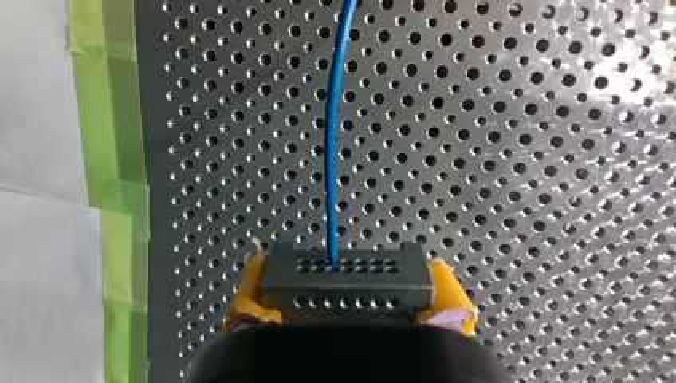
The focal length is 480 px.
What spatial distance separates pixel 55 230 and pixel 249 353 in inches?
15.46

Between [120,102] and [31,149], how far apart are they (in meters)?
0.090

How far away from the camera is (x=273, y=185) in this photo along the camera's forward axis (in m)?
0.359

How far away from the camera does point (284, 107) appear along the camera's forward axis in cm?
34.0

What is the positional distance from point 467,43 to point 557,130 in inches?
3.24

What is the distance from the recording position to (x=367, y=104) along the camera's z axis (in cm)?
33.1

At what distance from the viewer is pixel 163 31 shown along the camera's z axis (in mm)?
336

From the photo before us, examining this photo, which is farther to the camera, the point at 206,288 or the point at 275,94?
the point at 206,288

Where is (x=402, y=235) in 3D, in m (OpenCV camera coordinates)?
(0.047, 0.023, 0.356)

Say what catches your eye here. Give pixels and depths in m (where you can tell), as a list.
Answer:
- black connector (345, 280): 0.115 m
- blue cable (335, 136)

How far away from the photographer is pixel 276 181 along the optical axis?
358 mm

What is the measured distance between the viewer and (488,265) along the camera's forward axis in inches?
13.95

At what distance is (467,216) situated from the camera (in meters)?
0.345

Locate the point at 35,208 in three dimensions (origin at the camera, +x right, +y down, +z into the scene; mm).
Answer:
(-250, 3, 396)

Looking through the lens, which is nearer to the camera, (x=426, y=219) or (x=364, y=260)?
(x=364, y=260)

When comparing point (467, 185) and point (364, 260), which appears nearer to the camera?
point (364, 260)

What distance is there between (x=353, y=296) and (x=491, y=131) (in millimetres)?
245

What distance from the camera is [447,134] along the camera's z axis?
0.330 meters
